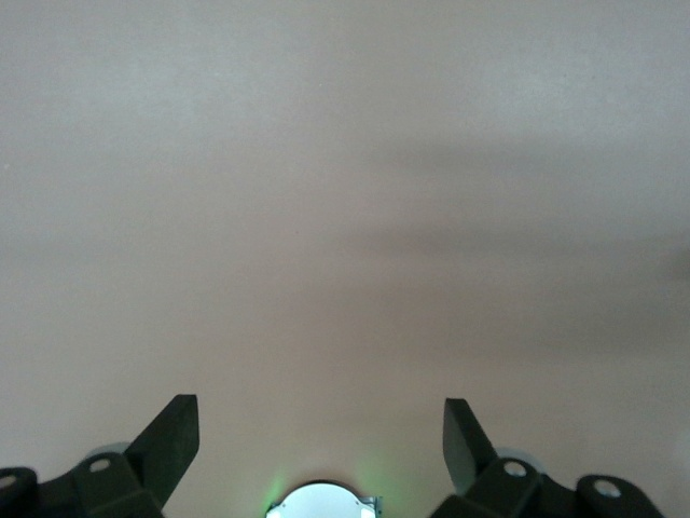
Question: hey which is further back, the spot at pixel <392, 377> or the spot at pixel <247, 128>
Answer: The spot at pixel <392, 377>

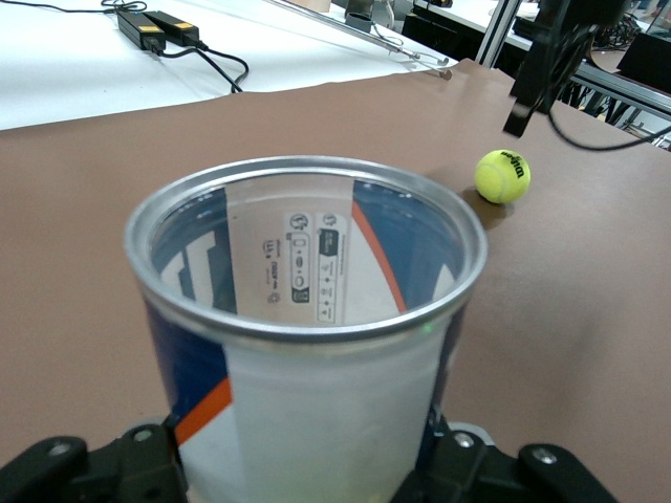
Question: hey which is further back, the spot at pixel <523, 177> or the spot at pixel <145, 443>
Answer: The spot at pixel <523, 177>

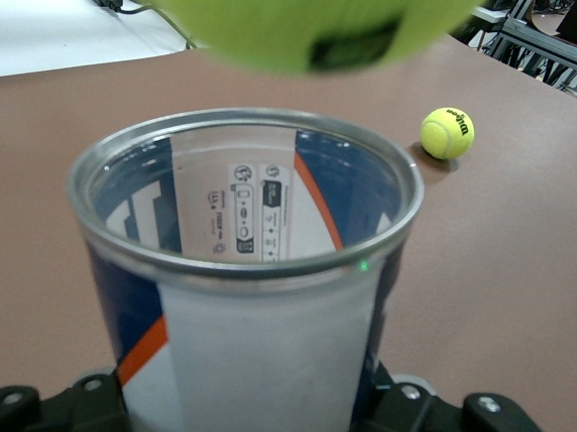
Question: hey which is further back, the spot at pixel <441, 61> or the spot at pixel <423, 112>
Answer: The spot at pixel <441, 61>

